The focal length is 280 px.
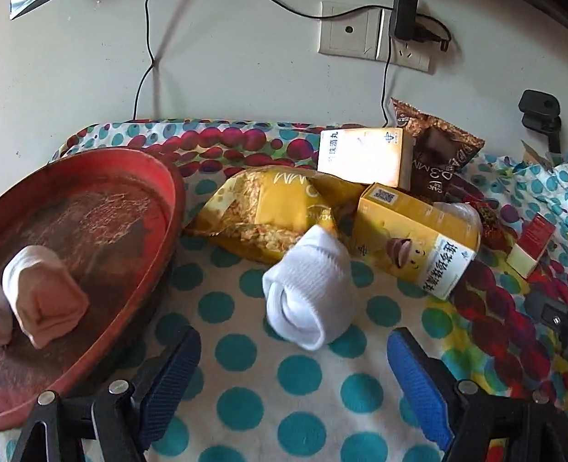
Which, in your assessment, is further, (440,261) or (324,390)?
(440,261)

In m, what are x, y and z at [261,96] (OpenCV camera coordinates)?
(-0.037, -0.212, 0.408)

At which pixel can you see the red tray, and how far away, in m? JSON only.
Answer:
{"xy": [103, 270], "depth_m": 0.193}

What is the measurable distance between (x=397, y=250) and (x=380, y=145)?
94 millimetres

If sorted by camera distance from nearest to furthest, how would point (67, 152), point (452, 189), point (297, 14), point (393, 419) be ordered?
point (393, 419), point (452, 189), point (297, 14), point (67, 152)

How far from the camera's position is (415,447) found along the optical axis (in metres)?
0.104

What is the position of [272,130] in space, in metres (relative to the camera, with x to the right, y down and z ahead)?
(-0.015, -0.129, 0.344)

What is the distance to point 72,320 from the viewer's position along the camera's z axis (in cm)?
14.8

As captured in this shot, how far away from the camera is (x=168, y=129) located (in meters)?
0.368

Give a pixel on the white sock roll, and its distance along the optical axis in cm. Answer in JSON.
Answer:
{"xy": [307, 292], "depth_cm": 12.1}

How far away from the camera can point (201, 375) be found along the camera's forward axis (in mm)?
139

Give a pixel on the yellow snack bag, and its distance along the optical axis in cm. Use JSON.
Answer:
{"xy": [262, 214], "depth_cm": 19.1}

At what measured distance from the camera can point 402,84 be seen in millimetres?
370

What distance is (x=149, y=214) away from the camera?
0.805 feet

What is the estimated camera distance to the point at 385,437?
0.364 feet

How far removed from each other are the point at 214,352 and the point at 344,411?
0.082 metres

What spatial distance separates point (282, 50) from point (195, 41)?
137mm

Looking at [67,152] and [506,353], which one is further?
[67,152]

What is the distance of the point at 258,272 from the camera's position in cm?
19.8

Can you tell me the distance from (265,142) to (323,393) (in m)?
0.292

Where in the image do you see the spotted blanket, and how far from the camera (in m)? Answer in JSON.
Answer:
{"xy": [298, 429], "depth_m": 0.118}

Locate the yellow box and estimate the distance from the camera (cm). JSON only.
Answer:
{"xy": [417, 237], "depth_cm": 16.9}
